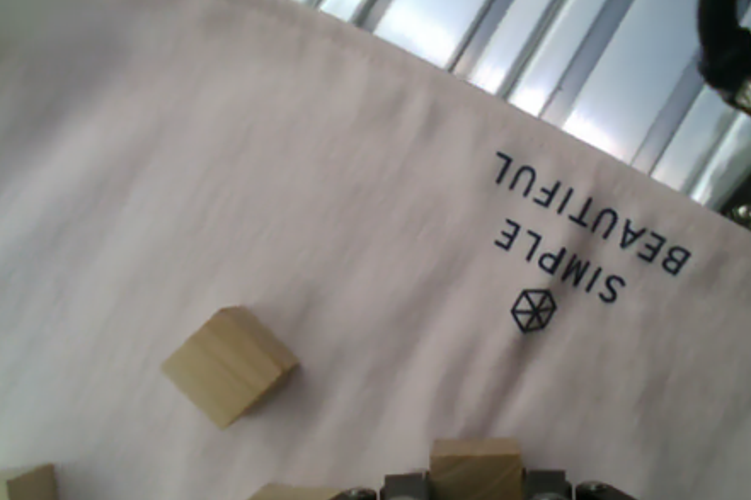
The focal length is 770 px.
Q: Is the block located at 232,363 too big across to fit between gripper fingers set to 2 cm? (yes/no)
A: yes
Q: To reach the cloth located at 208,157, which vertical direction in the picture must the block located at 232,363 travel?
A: up
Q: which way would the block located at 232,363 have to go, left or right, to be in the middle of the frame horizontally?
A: right
